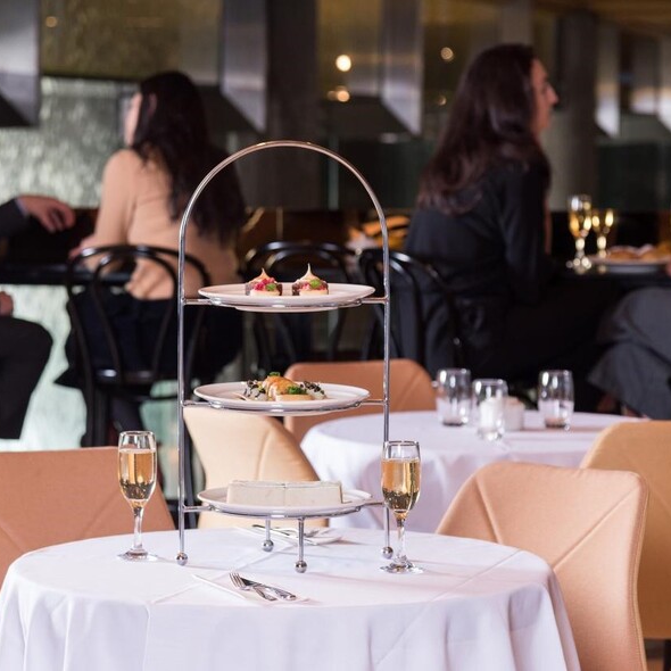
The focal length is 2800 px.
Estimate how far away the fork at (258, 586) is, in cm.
349.2
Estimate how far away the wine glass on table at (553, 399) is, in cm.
622.4
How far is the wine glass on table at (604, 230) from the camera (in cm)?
874.1
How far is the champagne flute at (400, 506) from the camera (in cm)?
367.9
